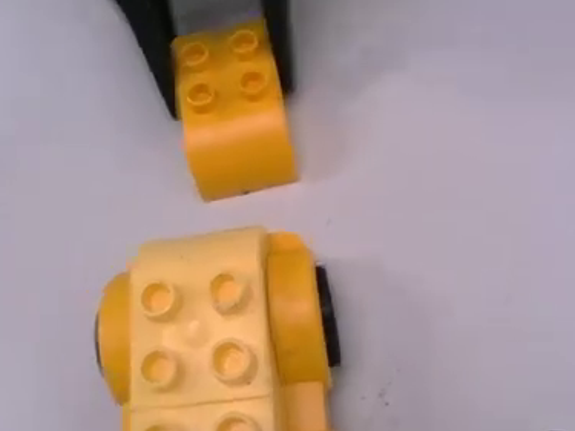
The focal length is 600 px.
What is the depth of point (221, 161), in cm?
18.3
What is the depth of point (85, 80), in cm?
22.9
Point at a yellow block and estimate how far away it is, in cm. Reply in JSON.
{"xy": [227, 83], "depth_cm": 18.6}
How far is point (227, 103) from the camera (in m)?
0.183
